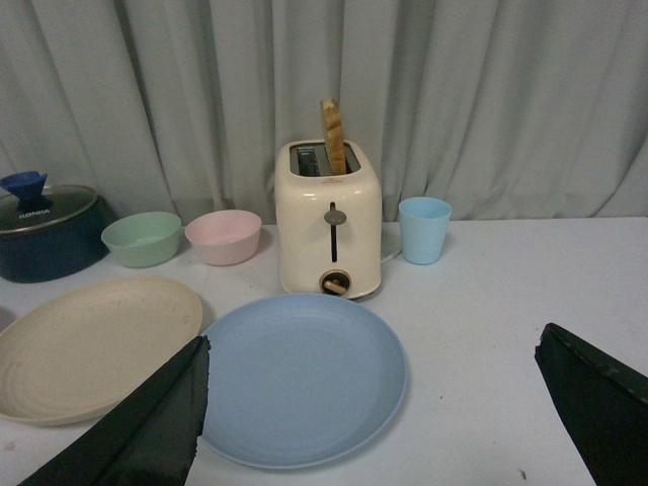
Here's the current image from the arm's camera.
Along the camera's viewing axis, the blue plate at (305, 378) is 417 mm out.
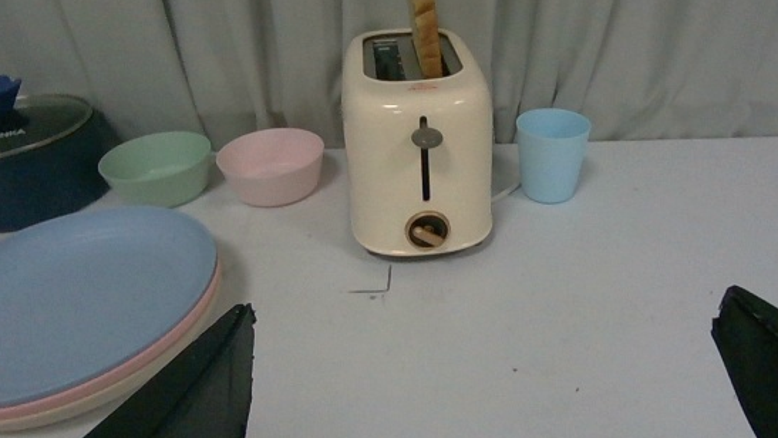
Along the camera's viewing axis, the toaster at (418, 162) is 468 mm out.
